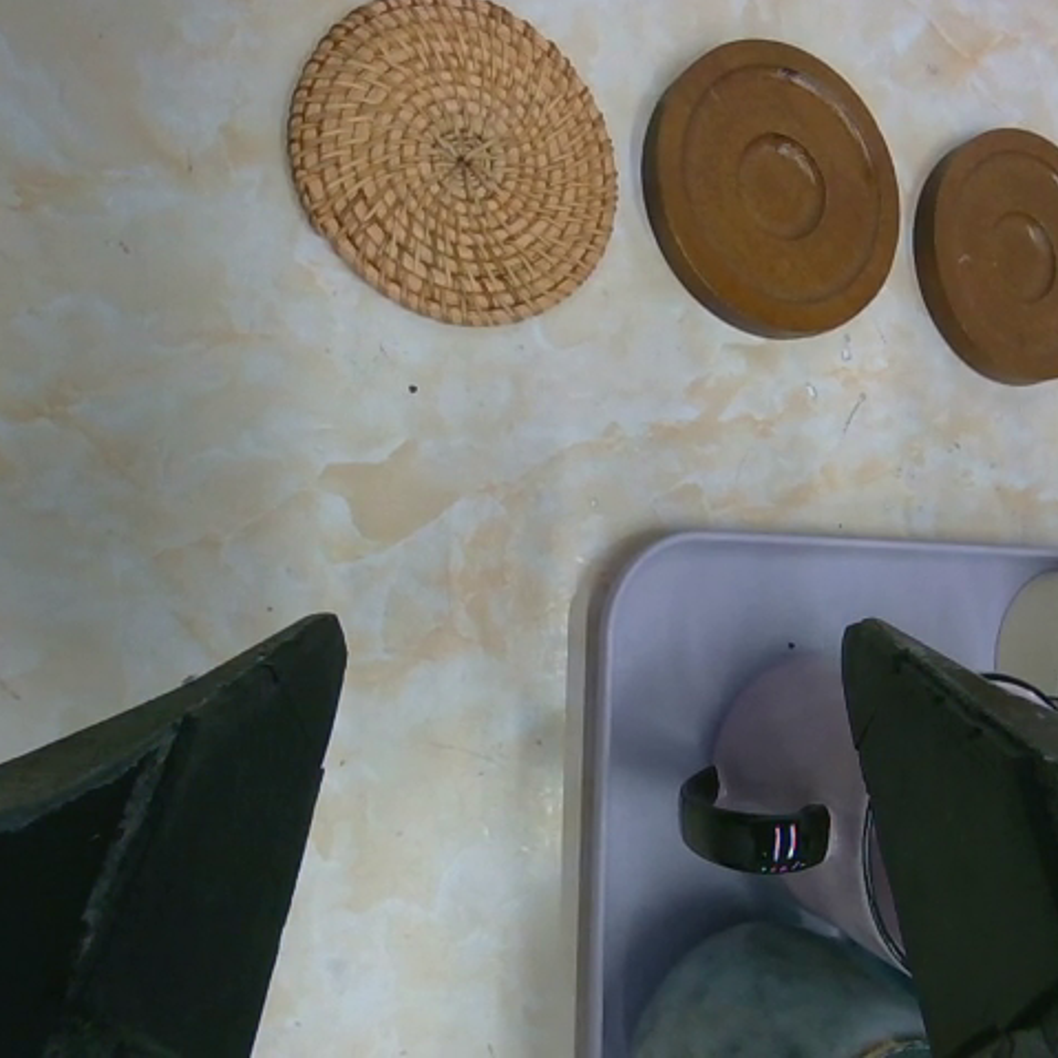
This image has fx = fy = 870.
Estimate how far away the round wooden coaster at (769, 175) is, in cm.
30.9
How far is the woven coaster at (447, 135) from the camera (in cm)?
28.5
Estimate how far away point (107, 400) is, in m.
0.233
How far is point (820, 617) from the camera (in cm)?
32.4
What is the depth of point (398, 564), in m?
0.264
